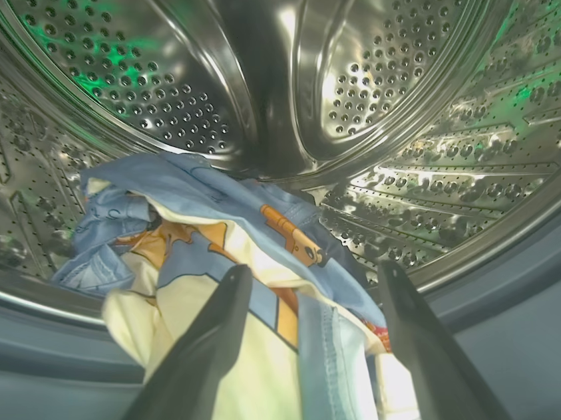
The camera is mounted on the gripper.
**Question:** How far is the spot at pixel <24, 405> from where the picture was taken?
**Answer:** Around 12.5 centimeters

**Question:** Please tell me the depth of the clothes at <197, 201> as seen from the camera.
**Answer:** Around 19.3 centimeters

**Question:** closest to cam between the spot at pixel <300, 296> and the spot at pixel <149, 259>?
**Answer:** The spot at pixel <300, 296>

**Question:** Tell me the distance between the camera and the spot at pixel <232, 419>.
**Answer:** Around 11.6 centimeters

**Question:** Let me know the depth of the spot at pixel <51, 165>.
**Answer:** Around 33.4 centimeters

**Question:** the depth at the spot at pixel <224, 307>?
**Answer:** Around 8.8 centimeters

